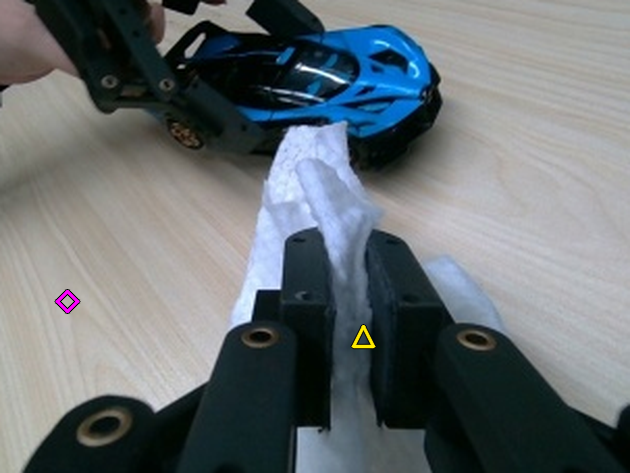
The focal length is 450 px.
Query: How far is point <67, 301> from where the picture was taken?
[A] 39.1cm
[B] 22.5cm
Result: B
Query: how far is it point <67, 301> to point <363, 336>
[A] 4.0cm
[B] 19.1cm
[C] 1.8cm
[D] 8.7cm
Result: B
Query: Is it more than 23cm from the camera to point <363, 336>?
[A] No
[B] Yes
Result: A
